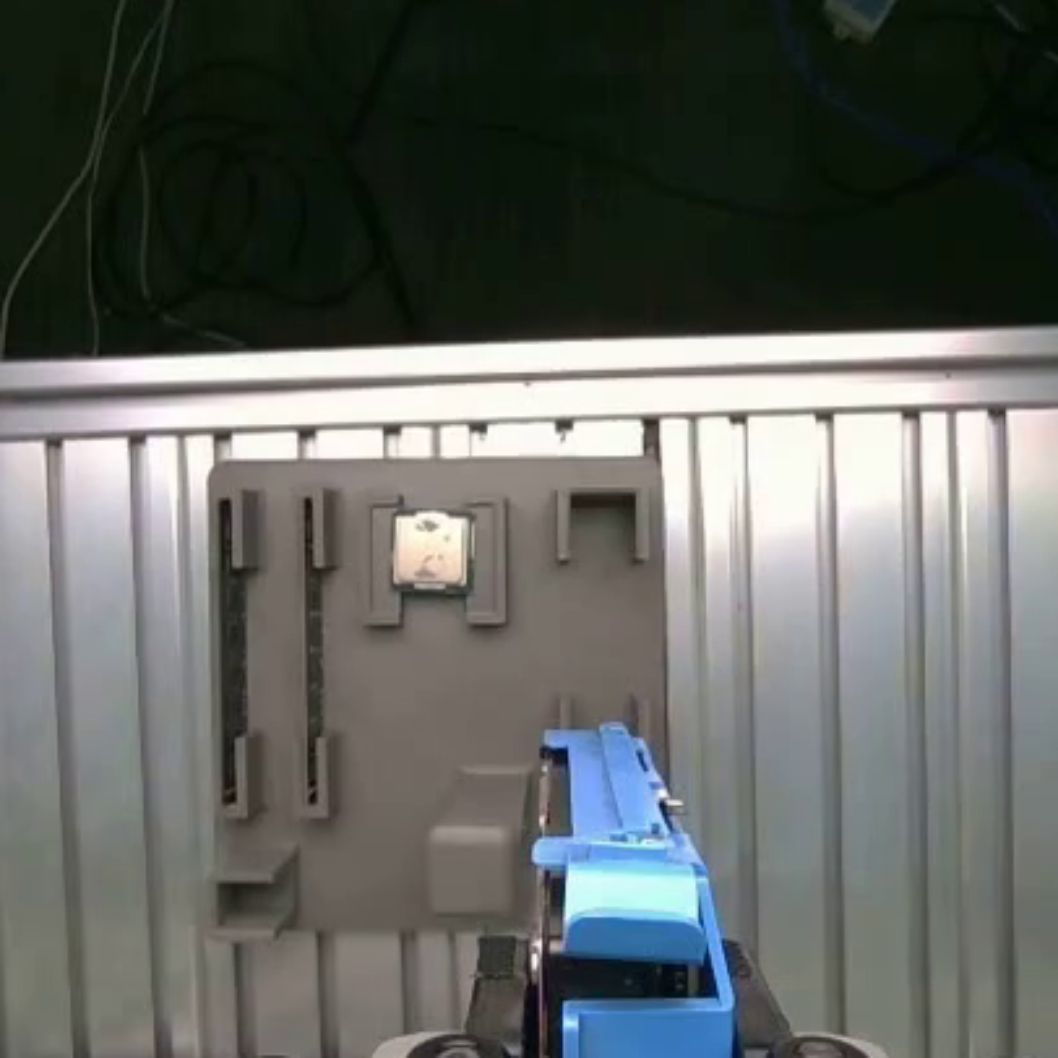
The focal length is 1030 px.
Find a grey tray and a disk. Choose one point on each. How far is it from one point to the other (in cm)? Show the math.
Grey tray: at (327, 733), depth: about 47.1 cm
Disk: at (624, 850), depth: about 14.7 cm
Difference in the image plane: about 11.9 cm
Depth difference = 47.1 - 14.7 = 32.4 cm
Distance = sqrt(difference in the image plane^2 + depth difference^2) = sqrt(11.9^2 + 32.4^2) = 34.5 cm
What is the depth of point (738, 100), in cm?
129.9
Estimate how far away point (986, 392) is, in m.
0.473
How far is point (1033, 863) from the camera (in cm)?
47.9
